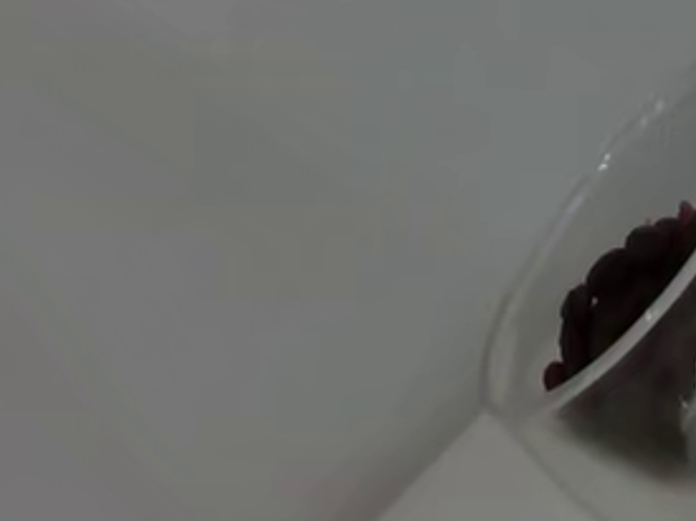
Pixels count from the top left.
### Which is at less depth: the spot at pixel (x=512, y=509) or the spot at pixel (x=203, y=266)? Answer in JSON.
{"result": "spot at pixel (x=512, y=509)"}

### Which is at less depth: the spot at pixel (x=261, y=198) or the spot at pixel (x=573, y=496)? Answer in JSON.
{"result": "spot at pixel (x=573, y=496)"}

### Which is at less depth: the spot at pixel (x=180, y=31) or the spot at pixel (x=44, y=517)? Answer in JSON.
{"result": "spot at pixel (x=180, y=31)"}

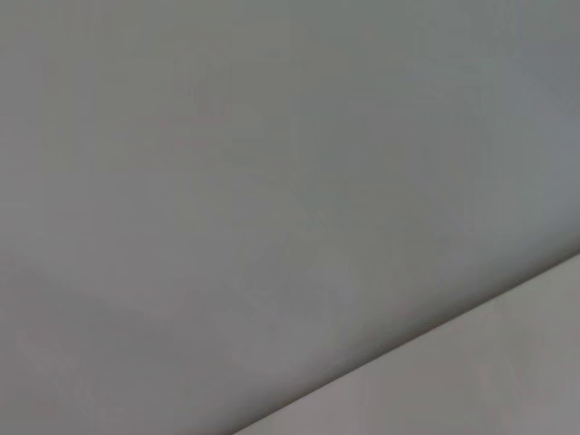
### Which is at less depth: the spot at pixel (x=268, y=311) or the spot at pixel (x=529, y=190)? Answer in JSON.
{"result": "spot at pixel (x=529, y=190)"}

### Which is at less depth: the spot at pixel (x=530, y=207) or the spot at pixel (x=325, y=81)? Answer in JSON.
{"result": "spot at pixel (x=325, y=81)"}

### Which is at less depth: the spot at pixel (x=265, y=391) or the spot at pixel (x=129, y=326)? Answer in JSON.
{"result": "spot at pixel (x=129, y=326)"}

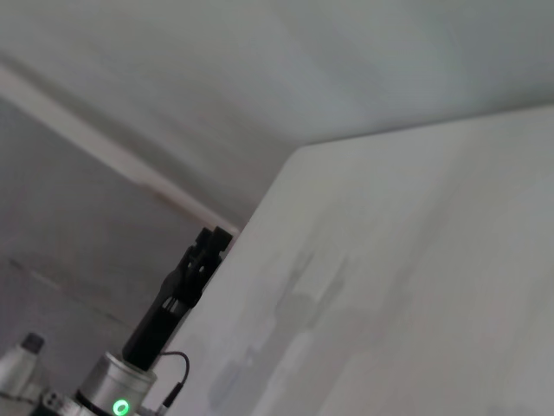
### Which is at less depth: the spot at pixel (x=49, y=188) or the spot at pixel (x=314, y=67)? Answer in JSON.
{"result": "spot at pixel (x=314, y=67)"}

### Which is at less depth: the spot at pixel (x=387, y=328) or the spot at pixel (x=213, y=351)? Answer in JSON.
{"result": "spot at pixel (x=387, y=328)"}

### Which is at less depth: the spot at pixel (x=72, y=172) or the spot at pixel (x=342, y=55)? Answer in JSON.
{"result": "spot at pixel (x=342, y=55)"}

